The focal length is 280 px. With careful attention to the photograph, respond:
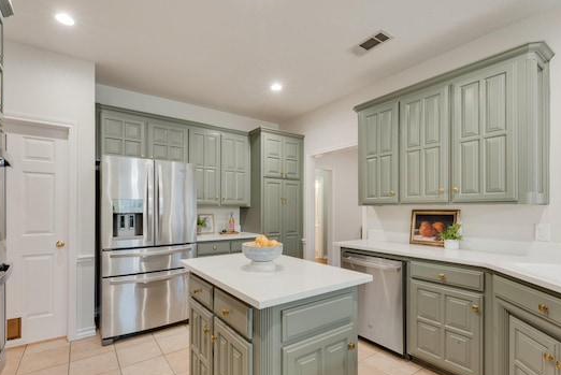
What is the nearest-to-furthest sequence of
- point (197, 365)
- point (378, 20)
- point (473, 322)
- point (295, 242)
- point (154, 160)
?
1. point (197, 365)
2. point (473, 322)
3. point (378, 20)
4. point (154, 160)
5. point (295, 242)

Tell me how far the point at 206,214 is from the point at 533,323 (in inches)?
145

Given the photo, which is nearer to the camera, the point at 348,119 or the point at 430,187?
the point at 430,187

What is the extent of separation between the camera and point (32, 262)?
8.57 ft

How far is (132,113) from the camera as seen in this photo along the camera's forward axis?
10.9 feet

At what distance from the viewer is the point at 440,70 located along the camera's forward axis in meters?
2.98

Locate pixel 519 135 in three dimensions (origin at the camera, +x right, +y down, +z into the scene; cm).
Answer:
(173, -37, 220)

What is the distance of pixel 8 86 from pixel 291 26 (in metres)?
2.64

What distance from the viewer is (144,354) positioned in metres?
2.47

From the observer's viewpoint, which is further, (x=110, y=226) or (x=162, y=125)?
(x=162, y=125)

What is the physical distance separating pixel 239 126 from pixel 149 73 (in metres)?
1.73

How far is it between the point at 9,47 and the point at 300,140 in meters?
3.55

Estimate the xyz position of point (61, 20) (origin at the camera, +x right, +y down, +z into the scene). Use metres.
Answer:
(-1.81, -1.37, 2.31)

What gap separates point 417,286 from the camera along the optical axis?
2.38 metres

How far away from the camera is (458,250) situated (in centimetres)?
255

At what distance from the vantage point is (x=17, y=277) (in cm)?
253

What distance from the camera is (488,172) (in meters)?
2.34

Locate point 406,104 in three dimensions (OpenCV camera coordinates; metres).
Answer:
(1.21, -0.79, 2.87)

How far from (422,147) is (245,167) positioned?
8.02 ft

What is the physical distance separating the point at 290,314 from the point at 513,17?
2.89m

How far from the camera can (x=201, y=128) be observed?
390cm

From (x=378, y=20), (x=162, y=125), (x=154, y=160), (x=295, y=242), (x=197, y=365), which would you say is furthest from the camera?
(x=295, y=242)

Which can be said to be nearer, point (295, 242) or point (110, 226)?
point (110, 226)
